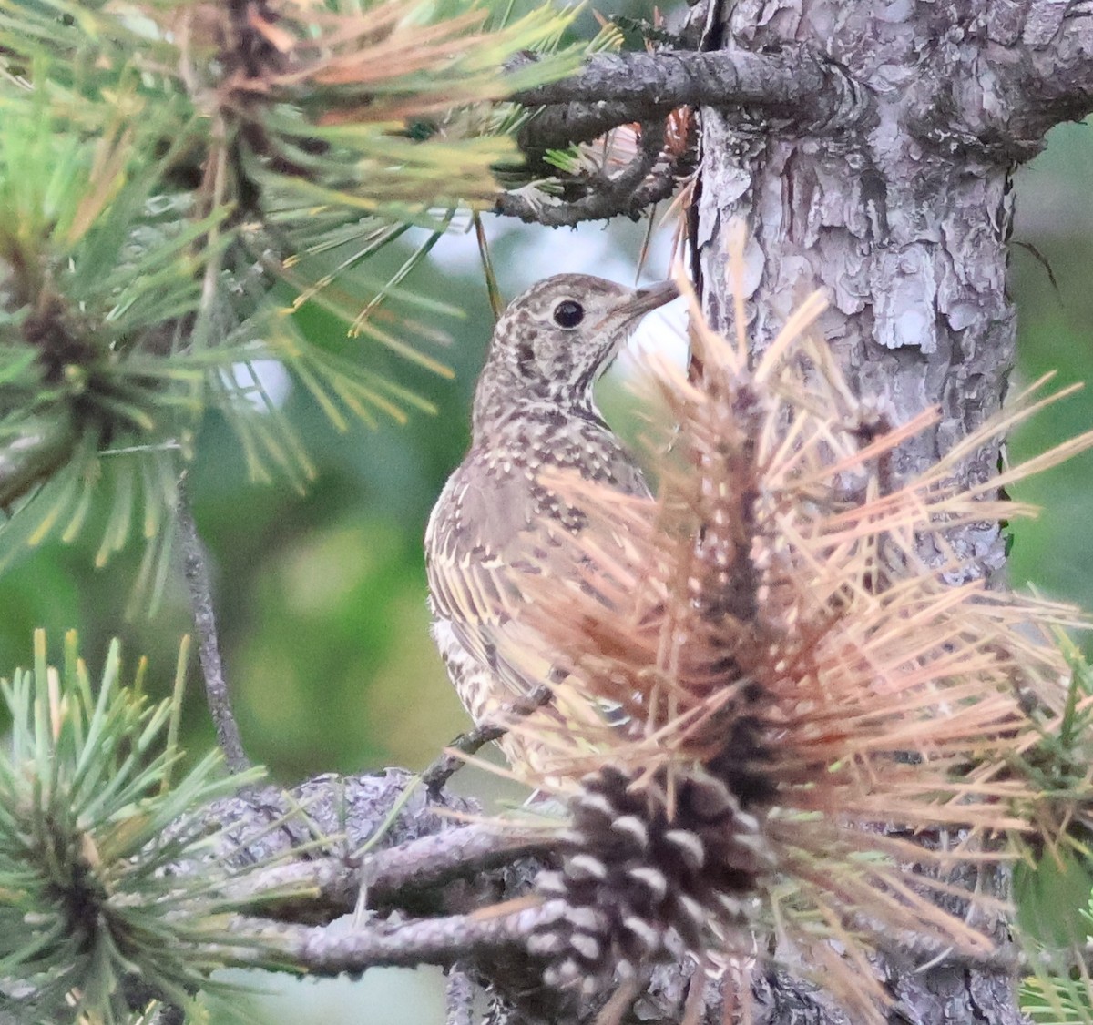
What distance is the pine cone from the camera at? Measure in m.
Roughly 0.438 metres

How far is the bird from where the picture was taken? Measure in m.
Roughly 0.759 metres

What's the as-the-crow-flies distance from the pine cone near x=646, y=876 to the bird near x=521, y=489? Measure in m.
Roughly 0.333 metres

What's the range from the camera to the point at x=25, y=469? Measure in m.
Roughly 0.456 metres

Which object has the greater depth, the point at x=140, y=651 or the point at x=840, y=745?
The point at x=140, y=651

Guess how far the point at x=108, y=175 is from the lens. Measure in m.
Roughly 0.434 metres

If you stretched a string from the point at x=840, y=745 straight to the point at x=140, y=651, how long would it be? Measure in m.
Roughly 0.511 metres

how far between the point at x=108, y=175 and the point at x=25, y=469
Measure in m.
Roughly 0.067 metres

